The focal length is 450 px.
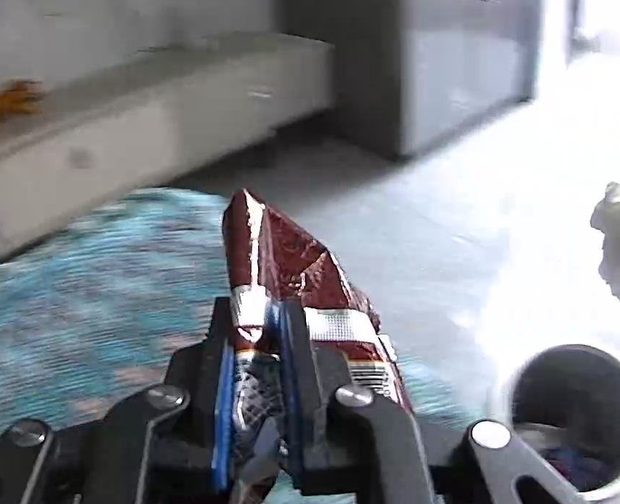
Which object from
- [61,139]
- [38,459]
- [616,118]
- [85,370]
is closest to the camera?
[38,459]

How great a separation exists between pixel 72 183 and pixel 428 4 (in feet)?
3.737

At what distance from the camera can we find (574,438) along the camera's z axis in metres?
0.566

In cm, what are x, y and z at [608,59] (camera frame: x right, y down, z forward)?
(218.7, -125.5, 244.3)

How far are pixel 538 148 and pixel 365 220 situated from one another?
0.828 meters

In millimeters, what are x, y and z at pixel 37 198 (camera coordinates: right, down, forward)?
(-700, -123, 993)

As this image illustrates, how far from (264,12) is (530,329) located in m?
1.387

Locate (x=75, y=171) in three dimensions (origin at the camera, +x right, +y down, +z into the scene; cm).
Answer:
(-60.9, -19.9, 103.4)

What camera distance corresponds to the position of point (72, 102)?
1030 mm

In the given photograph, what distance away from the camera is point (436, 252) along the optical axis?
3.661 feet

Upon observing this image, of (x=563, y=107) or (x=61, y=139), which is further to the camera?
(x=563, y=107)

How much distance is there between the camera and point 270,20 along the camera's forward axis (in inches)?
60.34

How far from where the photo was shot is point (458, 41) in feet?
4.339

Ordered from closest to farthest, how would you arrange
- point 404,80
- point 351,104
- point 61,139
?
1. point 61,139
2. point 404,80
3. point 351,104

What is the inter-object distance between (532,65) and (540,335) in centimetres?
143.7

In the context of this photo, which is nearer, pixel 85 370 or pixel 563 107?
pixel 85 370

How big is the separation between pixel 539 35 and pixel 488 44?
43.2cm

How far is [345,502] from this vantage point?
244 millimetres

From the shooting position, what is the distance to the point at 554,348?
0.557 metres

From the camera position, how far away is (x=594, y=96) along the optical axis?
1.897m

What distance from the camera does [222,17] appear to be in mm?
1394

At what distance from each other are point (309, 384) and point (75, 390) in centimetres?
29.5
